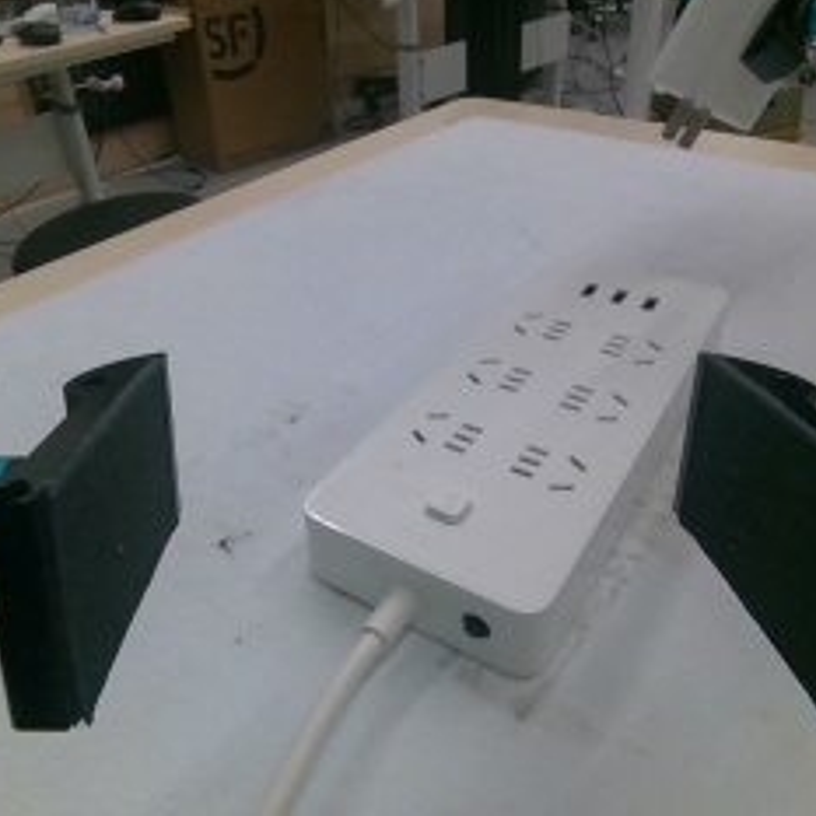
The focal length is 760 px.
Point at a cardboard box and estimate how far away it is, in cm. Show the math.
Pixel: (250, 61)
Endpoints: (166, 73), (327, 73)
Apparent size = 327 - 166 = 161 px
Physical size ≈ 58.7 cm
Distance from the camera = focal length * physical size / apparent size = 760 * 58.7 / 161 = 277.1 cm
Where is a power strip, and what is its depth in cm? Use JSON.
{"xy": [471, 509], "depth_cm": 24.3}
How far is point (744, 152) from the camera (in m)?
0.597
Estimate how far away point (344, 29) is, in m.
2.860
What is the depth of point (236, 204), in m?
0.613
